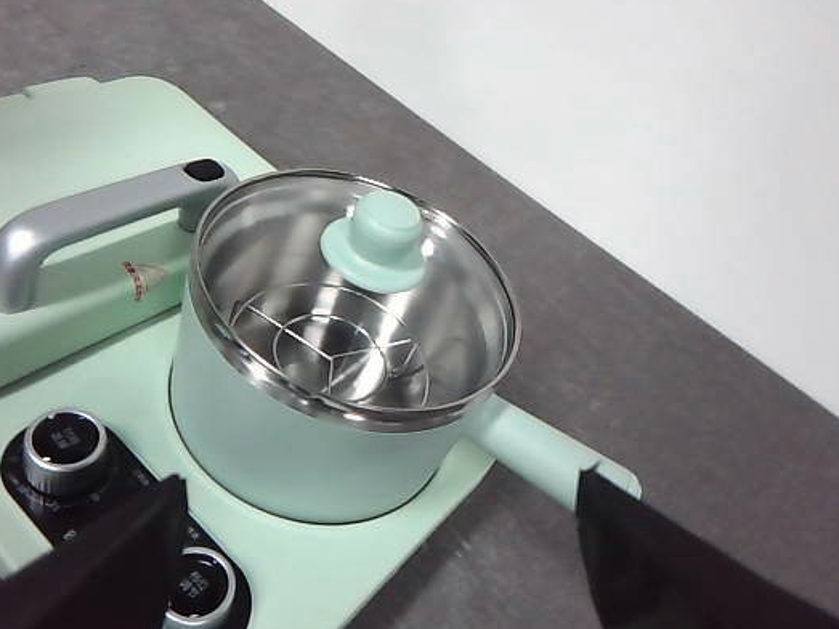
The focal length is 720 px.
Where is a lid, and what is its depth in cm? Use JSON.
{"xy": [374, 334], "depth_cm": 39.8}
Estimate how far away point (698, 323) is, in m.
0.668
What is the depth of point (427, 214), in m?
0.378
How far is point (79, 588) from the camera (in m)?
0.086
